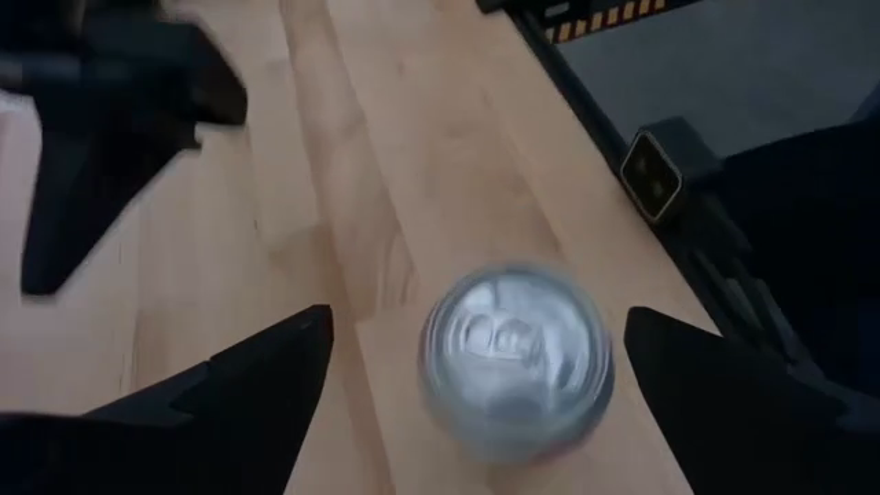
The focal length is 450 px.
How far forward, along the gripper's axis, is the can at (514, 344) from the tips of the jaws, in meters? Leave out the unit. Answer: 0.022
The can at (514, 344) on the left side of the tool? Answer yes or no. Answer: No
